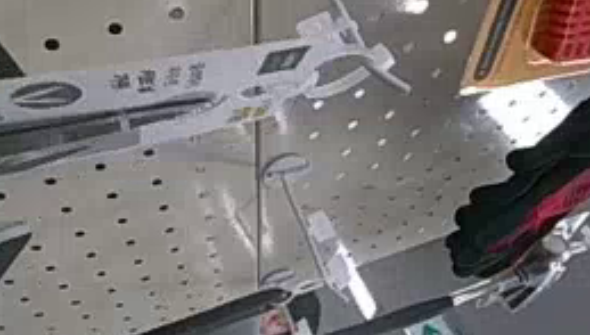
Q: What's the depth of point 308,103 in this frame?
(A) 311 mm (B) 1753 mm (C) 985 mm (D) 553 mm
A: A
Q: What's the camera's distance to point 490,126?
(A) 431 mm (B) 241 mm
A: A
Q: how far point 470,33 from point 582,94
(A) 121 mm (B) 186 mm
A: B
Q: I want the one farther from the camera, point 406,14 or point 582,94.
(A) point 406,14 (B) point 582,94
A: B
Q: Kindly provide the distance between point 406,14 and point 568,329.
(A) 4203 mm (B) 2060 mm
A: B
